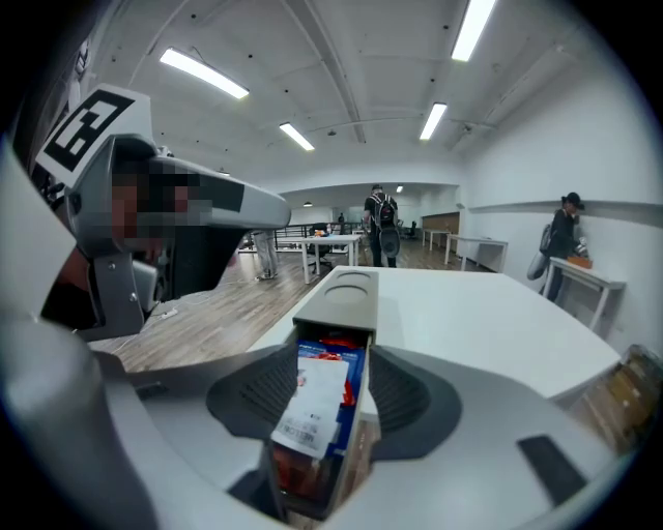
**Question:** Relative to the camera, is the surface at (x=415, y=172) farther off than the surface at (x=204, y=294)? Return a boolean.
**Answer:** True

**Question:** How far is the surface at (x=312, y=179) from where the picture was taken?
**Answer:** The camera is separated from the surface at (x=312, y=179) by 14.2 feet.

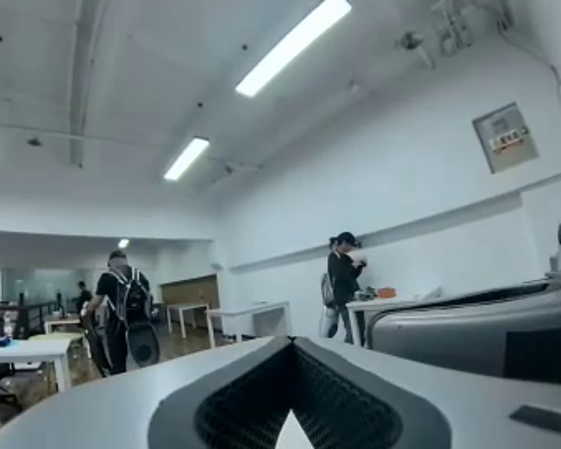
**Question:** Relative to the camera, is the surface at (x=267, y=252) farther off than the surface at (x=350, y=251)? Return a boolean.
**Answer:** True

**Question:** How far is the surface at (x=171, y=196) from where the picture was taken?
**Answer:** The camera is separated from the surface at (x=171, y=196) by 15.2 feet.

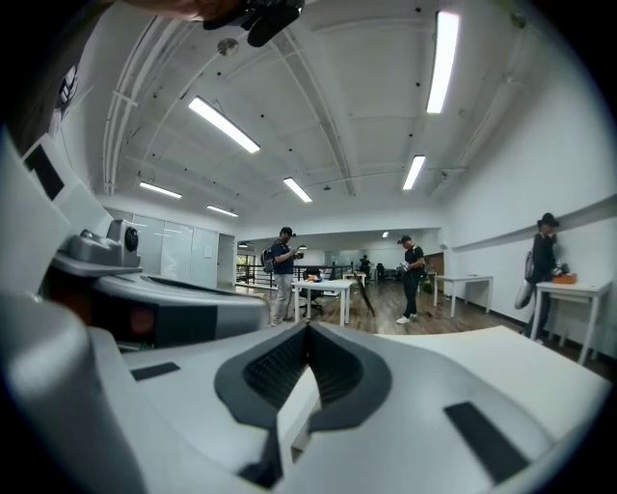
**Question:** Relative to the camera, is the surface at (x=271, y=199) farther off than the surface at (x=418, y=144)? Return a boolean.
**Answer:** True

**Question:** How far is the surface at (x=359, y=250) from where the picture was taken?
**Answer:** The camera is separated from the surface at (x=359, y=250) by 17.9 feet.

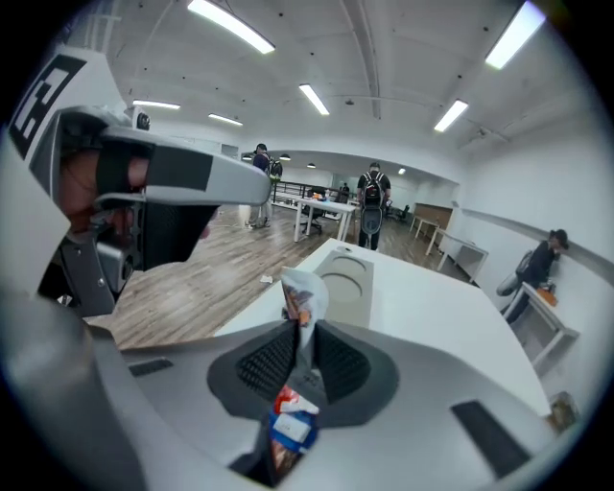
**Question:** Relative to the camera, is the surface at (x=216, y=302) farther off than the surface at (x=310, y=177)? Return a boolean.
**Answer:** False

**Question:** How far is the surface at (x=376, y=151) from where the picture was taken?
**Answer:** The camera is separated from the surface at (x=376, y=151) by 11.0 feet.

